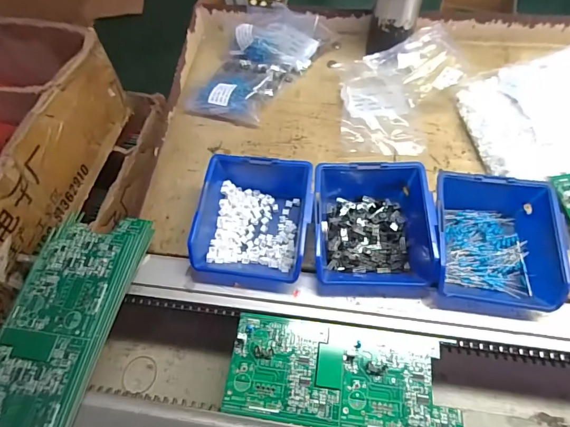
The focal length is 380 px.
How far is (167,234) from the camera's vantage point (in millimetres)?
460

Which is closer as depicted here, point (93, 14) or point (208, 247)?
point (208, 247)

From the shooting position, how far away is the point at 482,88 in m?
0.519

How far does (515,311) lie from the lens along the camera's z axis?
377mm

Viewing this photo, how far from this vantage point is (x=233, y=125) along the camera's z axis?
52.5 centimetres

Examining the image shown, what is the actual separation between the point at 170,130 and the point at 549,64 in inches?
20.08

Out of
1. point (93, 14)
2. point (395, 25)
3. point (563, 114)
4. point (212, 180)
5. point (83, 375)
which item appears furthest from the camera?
point (93, 14)

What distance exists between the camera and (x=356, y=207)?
44.9cm

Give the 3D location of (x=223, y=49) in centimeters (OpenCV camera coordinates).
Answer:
(-9.7, -25.9, 59.7)

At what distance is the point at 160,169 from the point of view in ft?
1.617

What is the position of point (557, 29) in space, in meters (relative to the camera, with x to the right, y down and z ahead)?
(0.396, -0.268, 0.548)

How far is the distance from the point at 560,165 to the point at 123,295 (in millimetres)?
519

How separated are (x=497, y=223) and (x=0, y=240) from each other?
1.778 feet

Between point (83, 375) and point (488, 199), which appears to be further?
point (488, 199)

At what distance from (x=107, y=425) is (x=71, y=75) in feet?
1.296

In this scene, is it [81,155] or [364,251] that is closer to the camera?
[364,251]

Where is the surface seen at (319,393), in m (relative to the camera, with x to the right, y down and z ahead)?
(0.033, 0.171, 0.358)

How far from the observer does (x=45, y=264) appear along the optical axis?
15.43 inches

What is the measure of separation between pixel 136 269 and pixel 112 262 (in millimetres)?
28

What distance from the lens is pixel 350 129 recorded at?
49.2 centimetres

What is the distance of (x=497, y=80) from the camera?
0.518 m

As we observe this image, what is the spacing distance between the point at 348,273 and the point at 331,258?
0.024 meters

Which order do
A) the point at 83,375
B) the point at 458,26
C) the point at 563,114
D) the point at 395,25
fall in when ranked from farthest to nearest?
the point at 458,26 > the point at 395,25 > the point at 563,114 > the point at 83,375
